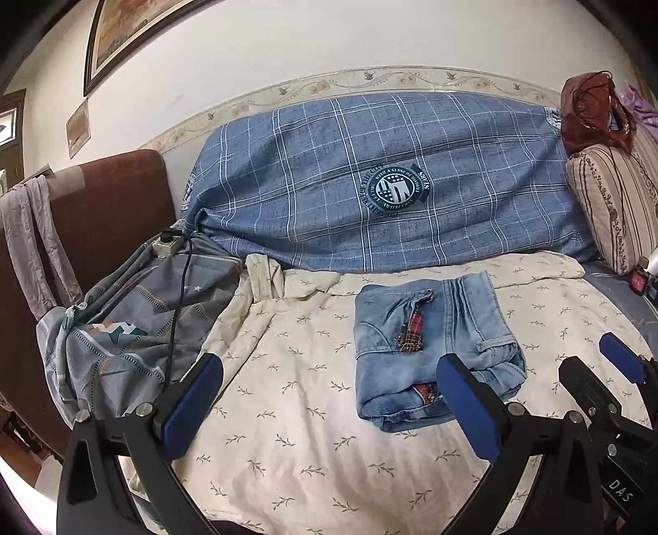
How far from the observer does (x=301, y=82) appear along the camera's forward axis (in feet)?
2.145

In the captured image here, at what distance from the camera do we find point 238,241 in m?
0.553

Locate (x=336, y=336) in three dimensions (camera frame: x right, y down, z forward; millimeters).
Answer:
(14, 84, 387)

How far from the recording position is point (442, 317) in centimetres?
28.8

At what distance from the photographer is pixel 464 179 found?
0.482 m

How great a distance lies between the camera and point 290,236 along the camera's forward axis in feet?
1.717

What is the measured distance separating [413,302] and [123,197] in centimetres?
92.7

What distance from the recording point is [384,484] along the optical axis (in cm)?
18.0

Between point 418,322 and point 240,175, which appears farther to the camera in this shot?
point 240,175

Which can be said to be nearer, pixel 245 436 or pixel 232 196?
pixel 245 436

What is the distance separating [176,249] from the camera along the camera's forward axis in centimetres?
55.1

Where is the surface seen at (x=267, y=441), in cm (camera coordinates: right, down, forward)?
(-6.9, 18.3, 24.4)

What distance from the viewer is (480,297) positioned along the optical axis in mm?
281

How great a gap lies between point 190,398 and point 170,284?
17.26 inches

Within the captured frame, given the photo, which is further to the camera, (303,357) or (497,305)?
(303,357)

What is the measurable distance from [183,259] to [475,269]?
0.636m

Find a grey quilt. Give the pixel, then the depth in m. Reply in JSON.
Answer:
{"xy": [123, 329], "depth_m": 0.301}

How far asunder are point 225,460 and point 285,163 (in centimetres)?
59.1

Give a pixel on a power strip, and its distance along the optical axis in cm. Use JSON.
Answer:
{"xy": [166, 244], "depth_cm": 52.7}
